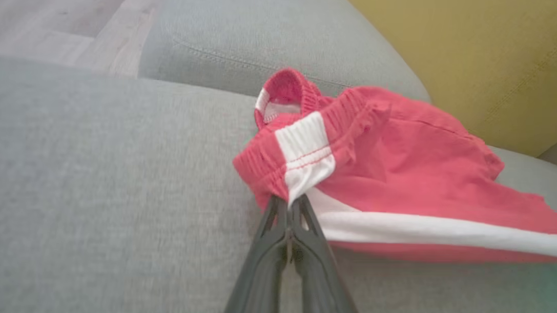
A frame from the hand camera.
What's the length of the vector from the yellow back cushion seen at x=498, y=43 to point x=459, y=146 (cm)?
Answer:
~40.3 centimetres.
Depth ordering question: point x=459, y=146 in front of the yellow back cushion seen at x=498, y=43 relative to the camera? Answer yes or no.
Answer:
Yes.
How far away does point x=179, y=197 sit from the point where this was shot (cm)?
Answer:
~14.1 centimetres.
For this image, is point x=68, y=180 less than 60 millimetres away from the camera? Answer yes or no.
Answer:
No.
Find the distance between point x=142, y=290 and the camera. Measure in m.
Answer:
~0.103 metres.
